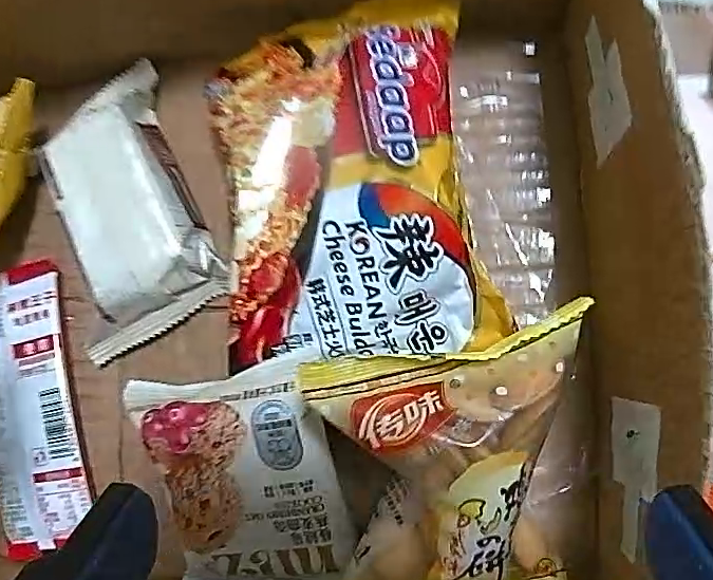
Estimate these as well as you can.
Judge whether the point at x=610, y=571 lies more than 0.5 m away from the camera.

no

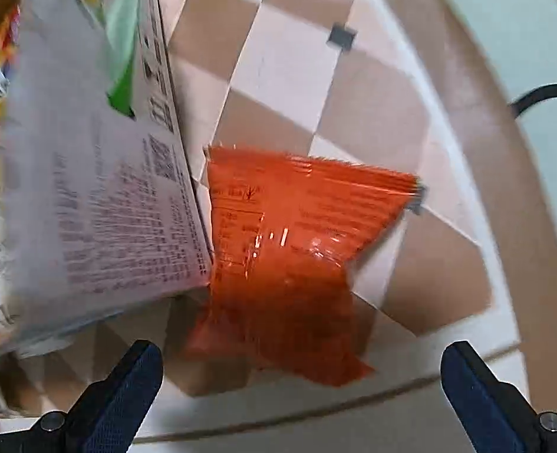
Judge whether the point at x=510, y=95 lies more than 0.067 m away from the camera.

yes

